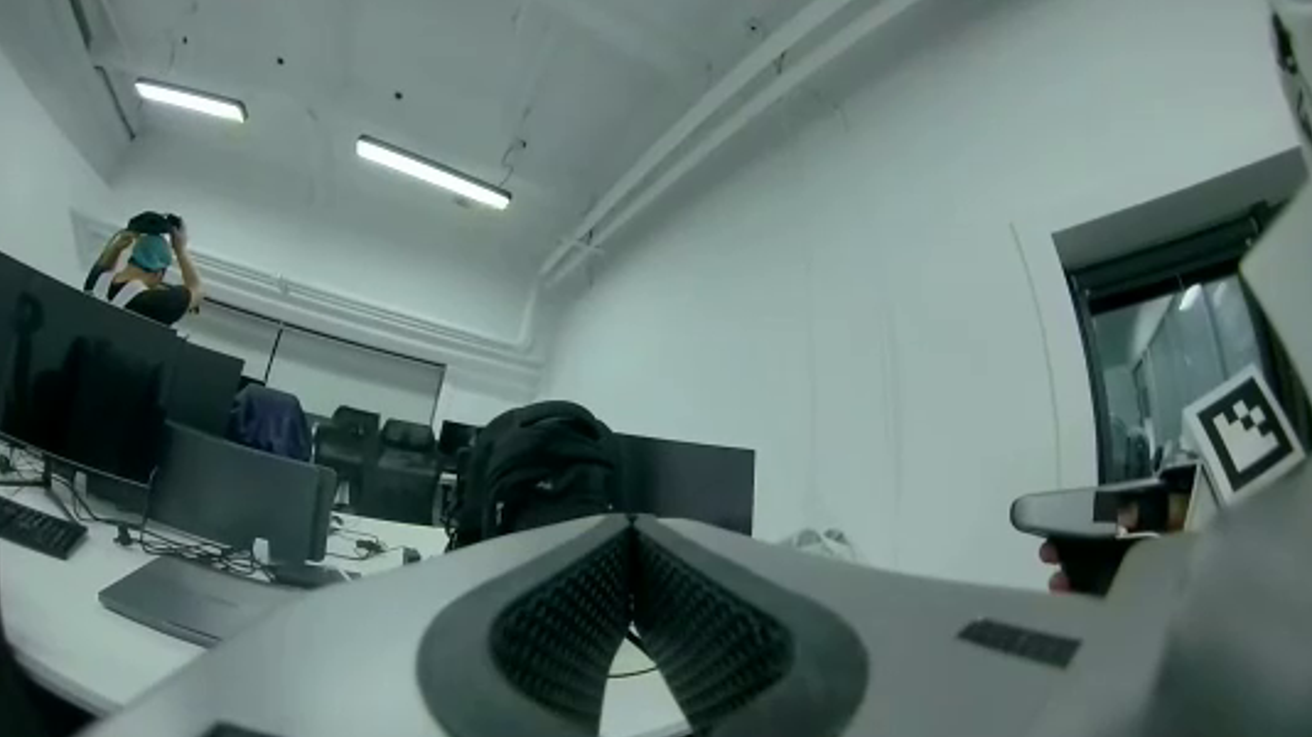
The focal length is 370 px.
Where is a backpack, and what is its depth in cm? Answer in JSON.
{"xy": [536, 460], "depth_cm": 62.4}
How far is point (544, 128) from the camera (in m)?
2.450
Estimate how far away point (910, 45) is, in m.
1.098
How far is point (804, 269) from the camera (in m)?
1.427
